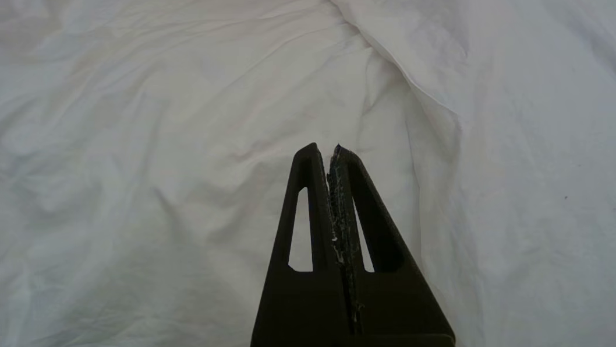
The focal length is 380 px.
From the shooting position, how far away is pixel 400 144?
333mm

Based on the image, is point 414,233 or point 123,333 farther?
point 123,333

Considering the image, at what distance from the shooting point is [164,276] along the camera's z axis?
321 millimetres

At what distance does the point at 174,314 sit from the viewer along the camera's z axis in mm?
332

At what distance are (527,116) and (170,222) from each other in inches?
11.42

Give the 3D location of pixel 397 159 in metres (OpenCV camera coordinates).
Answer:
(0.078, -0.012, 0.330)

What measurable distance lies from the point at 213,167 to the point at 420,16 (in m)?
0.27

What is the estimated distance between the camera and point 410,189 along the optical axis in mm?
325

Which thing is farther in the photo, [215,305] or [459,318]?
[215,305]

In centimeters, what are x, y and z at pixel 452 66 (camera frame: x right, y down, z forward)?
(11.8, -8.8, 31.0)

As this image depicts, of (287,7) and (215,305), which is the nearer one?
(215,305)

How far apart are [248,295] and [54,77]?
26.3 centimetres

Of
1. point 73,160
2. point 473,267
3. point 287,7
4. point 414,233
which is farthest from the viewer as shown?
point 287,7

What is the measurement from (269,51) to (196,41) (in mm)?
79

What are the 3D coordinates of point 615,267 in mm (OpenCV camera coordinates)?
(208, 64, 254)

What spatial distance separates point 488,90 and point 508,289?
15.0 centimetres

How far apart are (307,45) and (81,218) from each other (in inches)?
11.01

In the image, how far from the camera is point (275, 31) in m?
0.42

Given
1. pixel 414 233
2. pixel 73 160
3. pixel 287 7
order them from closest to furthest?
pixel 414 233 → pixel 73 160 → pixel 287 7

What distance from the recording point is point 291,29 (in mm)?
433

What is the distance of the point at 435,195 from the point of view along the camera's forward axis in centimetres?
29.4

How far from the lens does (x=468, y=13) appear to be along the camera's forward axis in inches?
13.34

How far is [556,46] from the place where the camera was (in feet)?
1.01
